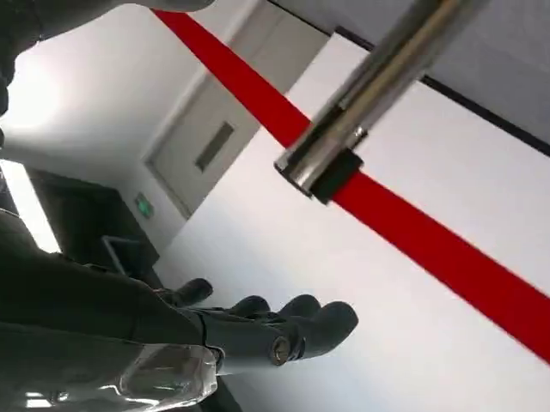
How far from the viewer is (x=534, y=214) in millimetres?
2597

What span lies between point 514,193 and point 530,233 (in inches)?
11.27

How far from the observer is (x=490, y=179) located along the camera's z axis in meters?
2.746

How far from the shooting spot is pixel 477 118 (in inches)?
111.48

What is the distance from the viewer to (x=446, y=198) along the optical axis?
9.403ft

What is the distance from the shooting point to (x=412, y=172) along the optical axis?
118.32 inches

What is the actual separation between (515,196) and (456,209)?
0.371 metres

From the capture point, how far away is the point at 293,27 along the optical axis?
4.451 m

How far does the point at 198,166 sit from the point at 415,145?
2631 millimetres

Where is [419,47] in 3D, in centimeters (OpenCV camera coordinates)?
(16.1, -17.7, 42.4)

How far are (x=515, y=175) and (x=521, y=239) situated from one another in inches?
17.65

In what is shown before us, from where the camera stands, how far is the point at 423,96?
9.967ft

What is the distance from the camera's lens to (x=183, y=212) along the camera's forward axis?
4.628 meters

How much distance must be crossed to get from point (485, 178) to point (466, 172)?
13.3 cm

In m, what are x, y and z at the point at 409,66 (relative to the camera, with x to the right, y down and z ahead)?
(0.151, -0.158, 0.428)

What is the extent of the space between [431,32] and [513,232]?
8.823ft

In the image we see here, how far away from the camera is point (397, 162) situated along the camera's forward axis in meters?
3.067

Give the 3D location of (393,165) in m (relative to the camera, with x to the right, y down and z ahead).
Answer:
(0.954, -0.331, 3.084)
